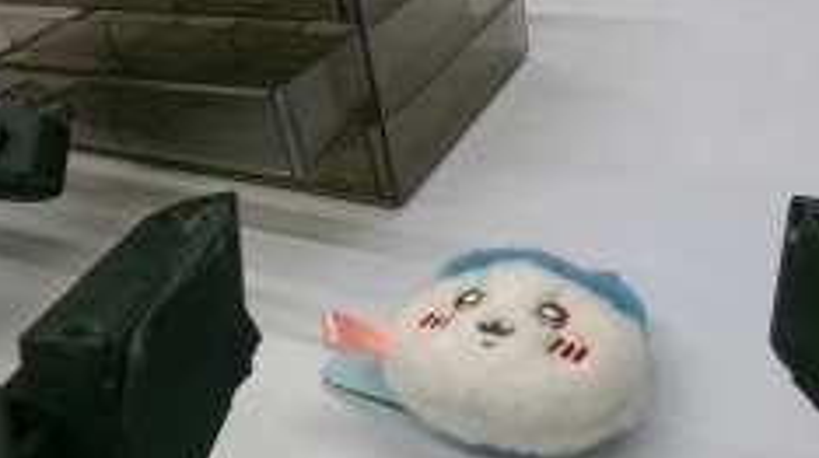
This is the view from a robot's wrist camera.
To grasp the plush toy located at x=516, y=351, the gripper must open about 7.3 cm.
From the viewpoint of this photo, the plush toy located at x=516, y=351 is 16.8 cm away.
